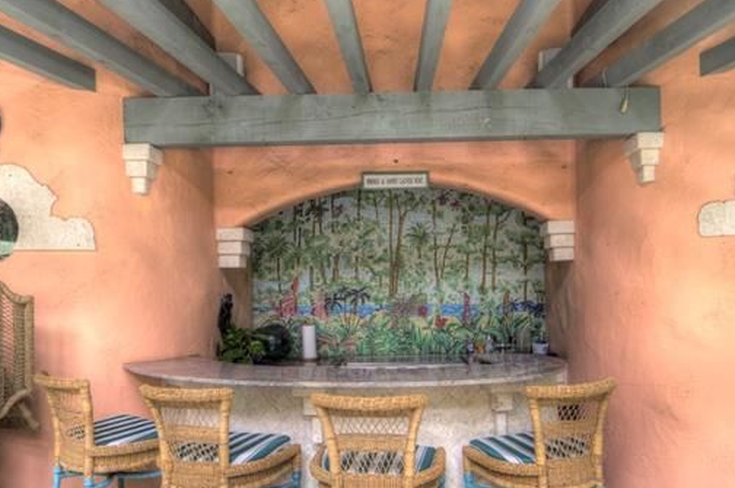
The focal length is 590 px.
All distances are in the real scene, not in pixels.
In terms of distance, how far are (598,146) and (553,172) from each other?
45 cm

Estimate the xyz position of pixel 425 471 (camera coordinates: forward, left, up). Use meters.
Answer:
(2.58, -0.26, -1.03)

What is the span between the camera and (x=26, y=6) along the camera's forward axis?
273 cm

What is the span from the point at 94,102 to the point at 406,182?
2112mm

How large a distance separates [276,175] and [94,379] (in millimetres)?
1965

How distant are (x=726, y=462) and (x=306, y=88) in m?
3.48

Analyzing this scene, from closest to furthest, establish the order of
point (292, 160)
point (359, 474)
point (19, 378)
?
point (359, 474), point (19, 378), point (292, 160)

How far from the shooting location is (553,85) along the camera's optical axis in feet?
12.1

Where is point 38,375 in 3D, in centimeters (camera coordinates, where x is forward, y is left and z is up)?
(314, 170, -69)

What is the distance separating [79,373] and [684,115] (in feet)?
13.5

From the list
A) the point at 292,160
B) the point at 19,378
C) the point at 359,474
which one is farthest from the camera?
the point at 292,160

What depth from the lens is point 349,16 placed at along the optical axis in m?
2.87

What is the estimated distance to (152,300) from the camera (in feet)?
13.2

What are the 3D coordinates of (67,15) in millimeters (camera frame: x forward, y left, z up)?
(2953, 1393, 1056)

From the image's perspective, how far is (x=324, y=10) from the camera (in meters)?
4.81

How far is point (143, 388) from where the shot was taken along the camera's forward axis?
272cm

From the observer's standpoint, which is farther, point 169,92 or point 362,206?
point 362,206

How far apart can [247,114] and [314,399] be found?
208cm

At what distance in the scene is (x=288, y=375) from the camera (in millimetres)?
3178

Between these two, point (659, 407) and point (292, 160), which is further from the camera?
point (292, 160)

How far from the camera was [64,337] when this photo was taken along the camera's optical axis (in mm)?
3768

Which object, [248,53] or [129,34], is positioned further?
[248,53]

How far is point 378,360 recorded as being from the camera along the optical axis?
5.02m
